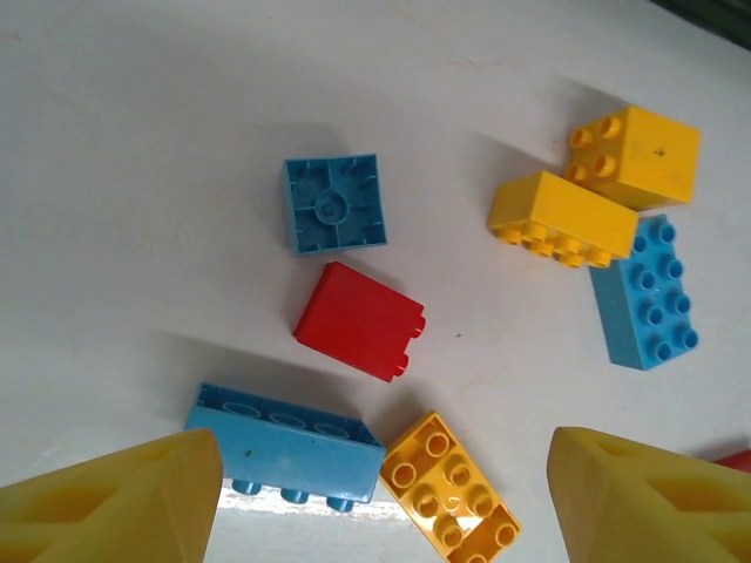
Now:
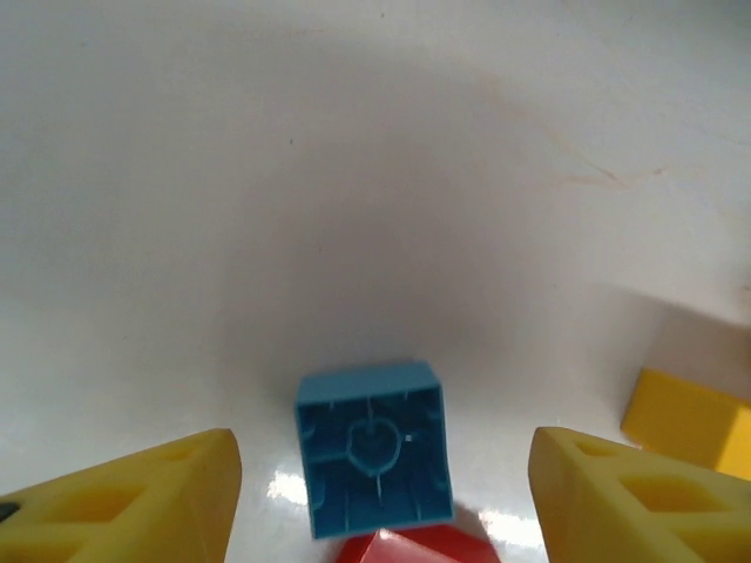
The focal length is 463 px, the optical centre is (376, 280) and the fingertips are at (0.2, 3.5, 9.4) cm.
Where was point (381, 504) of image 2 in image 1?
[338, 240]
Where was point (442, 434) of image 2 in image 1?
[378, 189]
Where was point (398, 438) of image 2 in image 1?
[347, 205]
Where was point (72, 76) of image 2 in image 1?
out of view
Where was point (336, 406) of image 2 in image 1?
[311, 165]
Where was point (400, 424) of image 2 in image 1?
[347, 197]
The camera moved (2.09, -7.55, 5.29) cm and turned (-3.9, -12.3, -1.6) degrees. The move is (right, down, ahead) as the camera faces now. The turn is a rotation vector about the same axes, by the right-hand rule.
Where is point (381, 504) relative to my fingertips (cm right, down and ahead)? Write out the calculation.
Same point in image 1: (338, 240)
Lens distortion: small
Without the rotation = (338, 240) rotated by (3.9, 12.3, 1.6) degrees = (440, 208)
Parallax in y = 208 - 504 = -296 px
Pixels from centre = 208 - 280 = -72 px
Depth = (focal length * move down - pixels from centre * move ahead) / parallax = (463 * (-7.55) - (-72) * 5.29) / (-296) = (-3495.65 - (-380.88)) / (-296) = -3114.77 / (-296) = 10.5 cm
Right of the camera = (x - centre x) * depth / focal length = (381 - 376) * 10.5 / 463 = 0.1 cm
Down from the camera = (y - centre y) * depth / focal length = (504 - 280) * 10.5 / 463 = 5.1 cm
Offset = (right, down, depth) - fingertips = (0.1, 5.1, 10.5) - (0.2, 3.5, 9.4) = (-0.1, 1.6, 1.1) cm
Between the fingers? no
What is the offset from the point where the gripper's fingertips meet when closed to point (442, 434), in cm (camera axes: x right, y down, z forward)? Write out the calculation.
Same point in image 1: (378, 189)
Lens distortion: small
Without the rotation = (378, 189) rotated by (3.9, 12.3, 1.6) degrees = (483, 154)
Parallax in y = 154 - 434 = -280 px
Pixels from centre = 154 - 280 = -126 px
Depth = (focal length * move down - pixels from centre * move ahead) / parallax = (463 * (-7.55) - (-126) * 5.29) / (-280) = (-3495.65 - (-666.54)) / (-280) = -2829.11 / (-280) = 10.1 cm
Right of the camera = (x - centre x) * depth / focal length = (442 - 376) * 10.1 / 463 = 1.4 cm
Down from the camera = (y - centre y) * depth / focal length = (434 - 280) * 10.1 / 463 = 3.4 cm
Offset = (right, down, depth) - fingertips = (1.4, 3.4, 10.1) - (0.2, 3.5, 9.4) = (1.2, -0.1, 0.7) cm
Between the fingers? maybe
